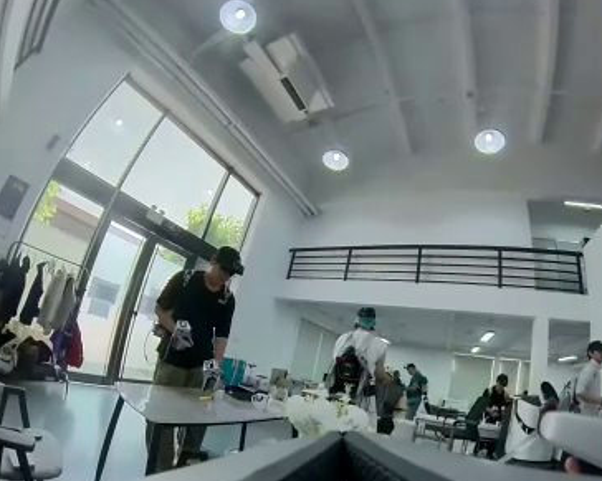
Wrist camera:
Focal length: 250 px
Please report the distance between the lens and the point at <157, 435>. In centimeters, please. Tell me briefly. 77 cm.
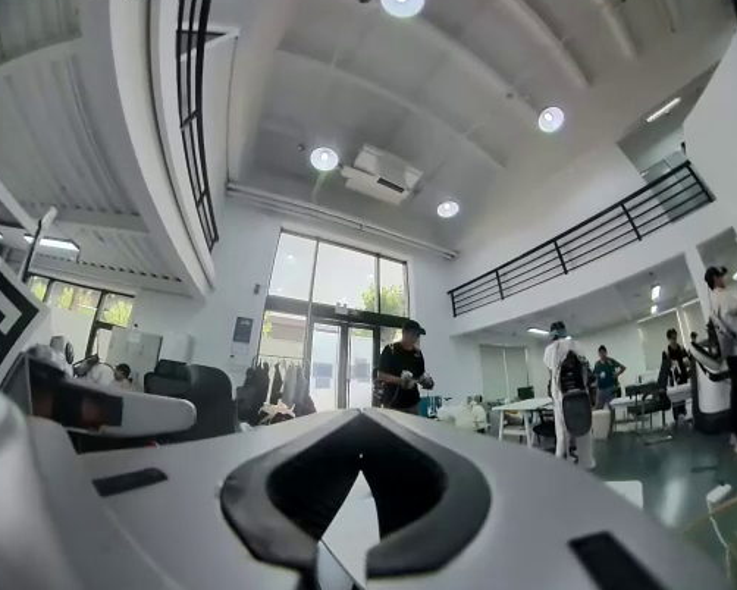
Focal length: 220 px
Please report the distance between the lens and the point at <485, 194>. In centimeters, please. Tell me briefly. 528 cm.
